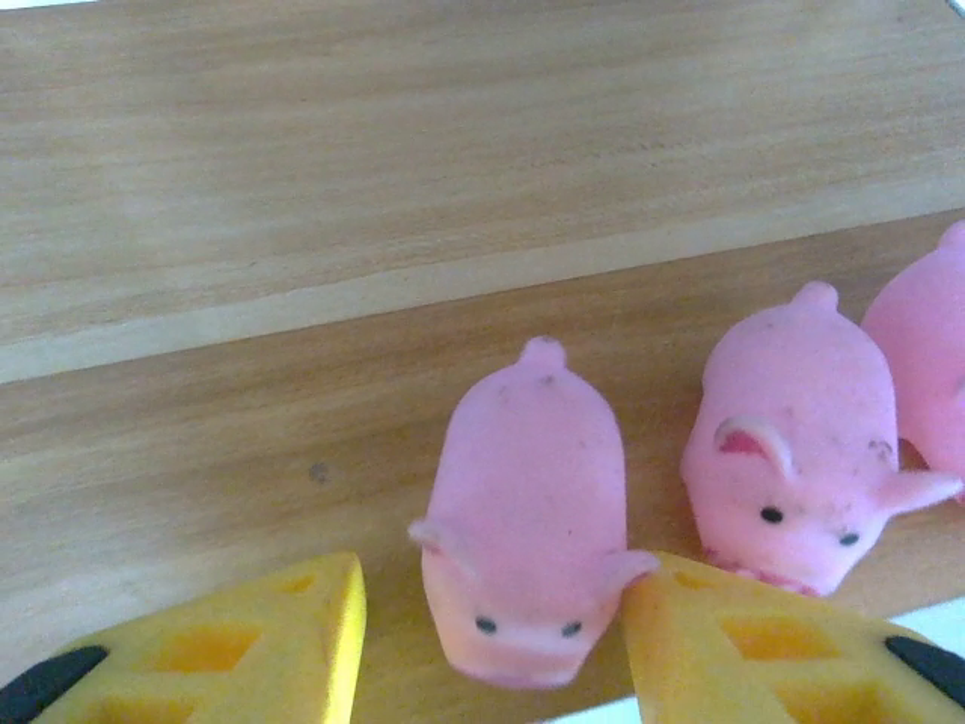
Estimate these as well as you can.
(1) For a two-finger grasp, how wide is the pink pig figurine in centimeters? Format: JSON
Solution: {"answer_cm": 3}
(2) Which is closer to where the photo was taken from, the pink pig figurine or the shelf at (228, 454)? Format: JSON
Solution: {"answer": "pink pig figurine"}
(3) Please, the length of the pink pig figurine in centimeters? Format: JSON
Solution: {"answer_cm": 4}
